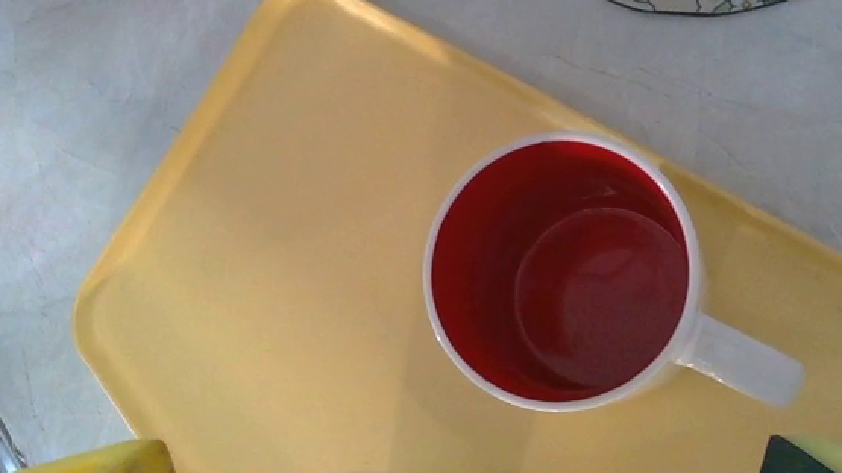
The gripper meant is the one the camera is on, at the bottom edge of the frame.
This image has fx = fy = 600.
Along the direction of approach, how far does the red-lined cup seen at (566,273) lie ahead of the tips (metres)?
0.152 metres in the pointing direction.
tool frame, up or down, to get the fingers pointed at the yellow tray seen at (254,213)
In the tool frame, the vertical direction toward the yellow tray seen at (254,213) is down.
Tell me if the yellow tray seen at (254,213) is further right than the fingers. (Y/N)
N.
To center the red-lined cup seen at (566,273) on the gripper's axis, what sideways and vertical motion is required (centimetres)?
It's 4.3 centimetres to the right and 4.9 centimetres down.
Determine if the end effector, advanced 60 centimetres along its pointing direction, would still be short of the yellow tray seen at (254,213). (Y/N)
N.
